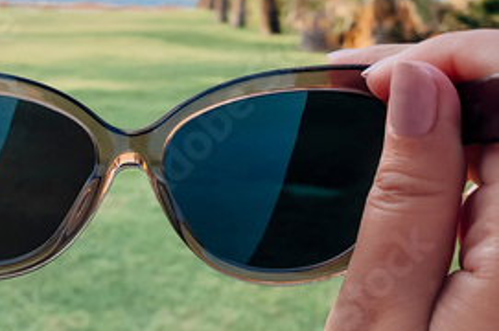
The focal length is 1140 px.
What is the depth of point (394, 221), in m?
0.21
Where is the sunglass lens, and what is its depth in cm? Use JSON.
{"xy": [277, 175], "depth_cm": 27.9}
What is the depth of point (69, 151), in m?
0.28
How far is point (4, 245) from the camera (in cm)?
29.0
